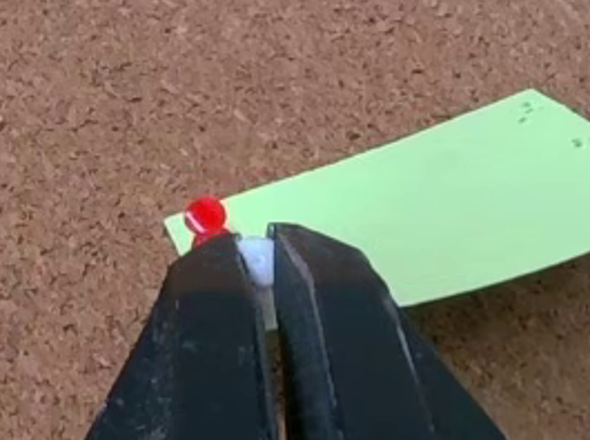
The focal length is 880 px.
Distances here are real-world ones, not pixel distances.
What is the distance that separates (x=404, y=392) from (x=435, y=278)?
6.5 centimetres

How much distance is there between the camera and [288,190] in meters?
0.159

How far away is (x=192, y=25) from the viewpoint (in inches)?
6.97

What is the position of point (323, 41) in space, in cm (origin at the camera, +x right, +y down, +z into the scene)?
(0.5, -3.6, 17.6)

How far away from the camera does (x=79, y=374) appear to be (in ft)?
0.466

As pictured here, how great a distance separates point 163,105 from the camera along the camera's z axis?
0.550 ft

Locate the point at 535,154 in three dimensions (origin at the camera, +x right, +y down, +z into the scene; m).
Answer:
(0.041, -0.012, 0.160)

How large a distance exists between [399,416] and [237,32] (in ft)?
0.398

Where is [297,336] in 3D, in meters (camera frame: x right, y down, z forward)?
(0.000, 0.011, 0.081)

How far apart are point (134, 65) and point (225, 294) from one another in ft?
0.337

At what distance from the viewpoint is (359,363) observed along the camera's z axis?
0.240ft

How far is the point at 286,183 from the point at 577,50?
0.063 meters

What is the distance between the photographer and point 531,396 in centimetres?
14.2

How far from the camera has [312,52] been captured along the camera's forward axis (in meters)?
0.174

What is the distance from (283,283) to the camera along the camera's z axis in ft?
0.289

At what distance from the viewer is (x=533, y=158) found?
0.159 meters
